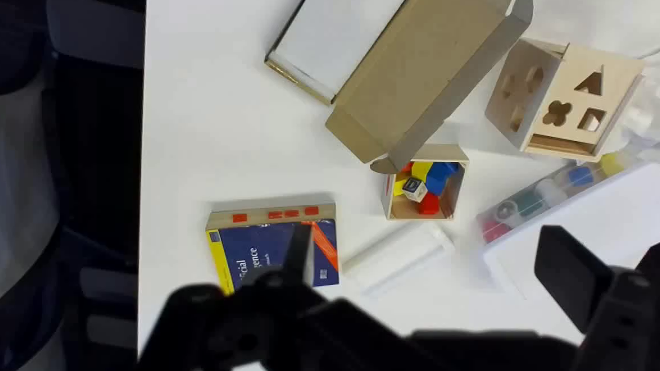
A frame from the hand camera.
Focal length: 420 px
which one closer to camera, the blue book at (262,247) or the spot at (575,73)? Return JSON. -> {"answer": "spot at (575,73)"}
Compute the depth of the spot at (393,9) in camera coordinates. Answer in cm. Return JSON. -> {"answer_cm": 60.7}
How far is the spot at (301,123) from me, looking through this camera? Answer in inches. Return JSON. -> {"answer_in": 28.2}
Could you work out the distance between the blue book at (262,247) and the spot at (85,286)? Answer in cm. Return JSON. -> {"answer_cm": 54.6}
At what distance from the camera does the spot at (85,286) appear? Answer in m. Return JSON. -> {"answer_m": 1.053}
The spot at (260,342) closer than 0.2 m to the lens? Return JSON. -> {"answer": true}
